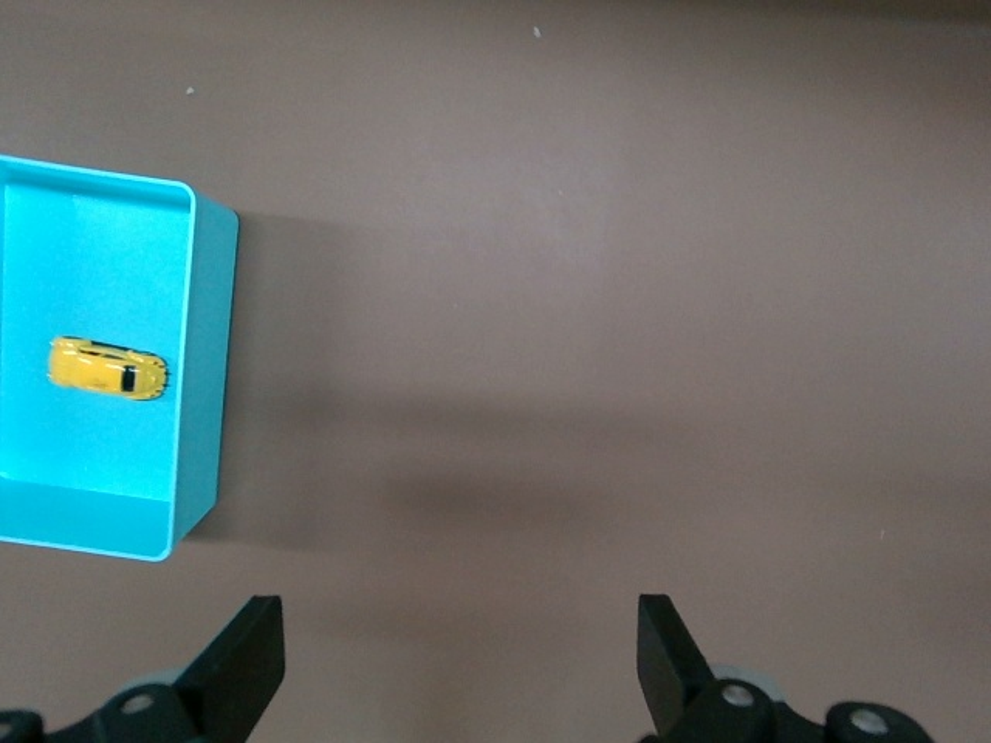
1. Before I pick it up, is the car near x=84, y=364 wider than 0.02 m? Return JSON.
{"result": true}
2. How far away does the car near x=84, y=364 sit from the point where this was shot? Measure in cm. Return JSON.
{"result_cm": 55.3}
